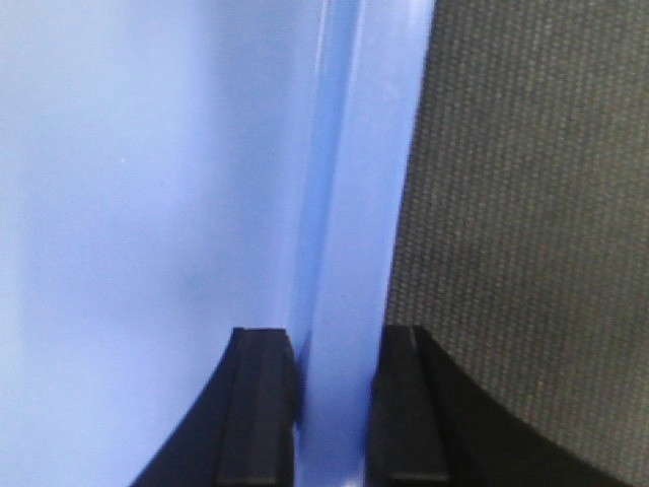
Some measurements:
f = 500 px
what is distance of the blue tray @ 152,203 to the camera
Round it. 14cm
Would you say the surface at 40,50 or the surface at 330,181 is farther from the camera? The surface at 40,50
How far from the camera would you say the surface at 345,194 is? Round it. 9cm
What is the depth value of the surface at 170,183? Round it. 14cm
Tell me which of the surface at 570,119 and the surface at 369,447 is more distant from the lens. The surface at 570,119
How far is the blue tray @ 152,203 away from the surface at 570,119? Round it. 12cm
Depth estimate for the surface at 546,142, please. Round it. 14cm
